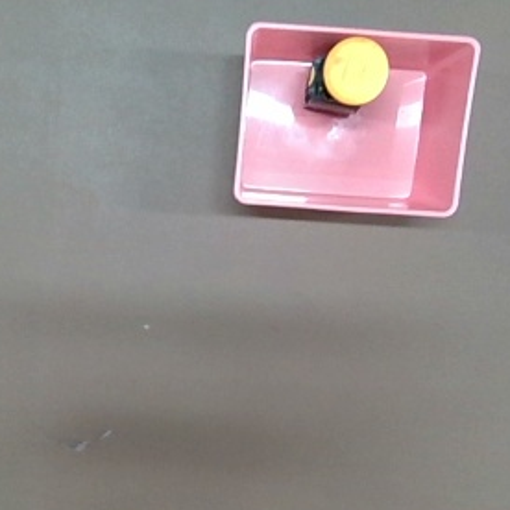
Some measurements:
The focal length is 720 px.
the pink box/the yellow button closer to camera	yellow button
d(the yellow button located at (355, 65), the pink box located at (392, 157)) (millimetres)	105
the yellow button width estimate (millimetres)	40
